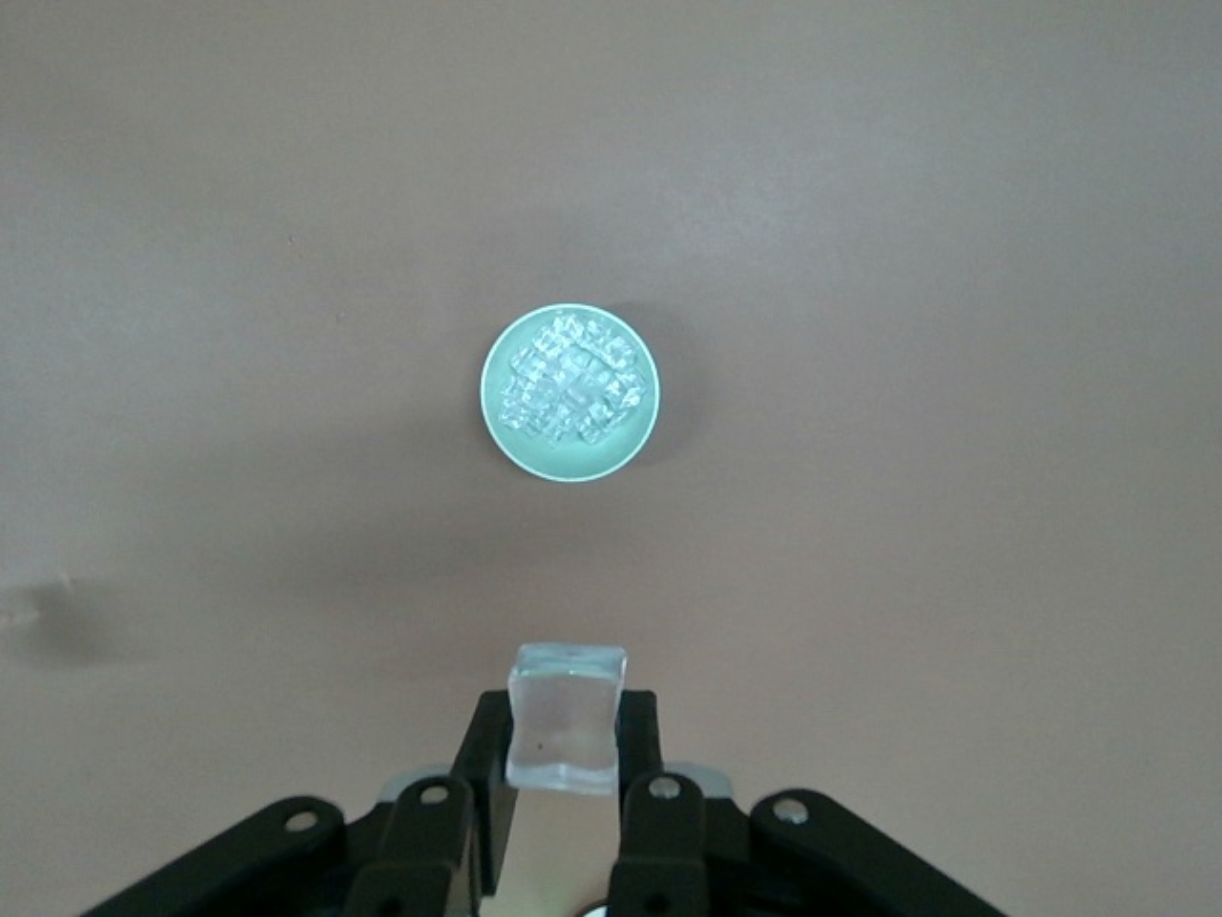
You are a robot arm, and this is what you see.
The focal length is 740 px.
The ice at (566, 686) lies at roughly 15 centimetres from the camera.
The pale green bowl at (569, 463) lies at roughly 58 centimetres from the camera.
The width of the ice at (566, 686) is 2 centimetres.
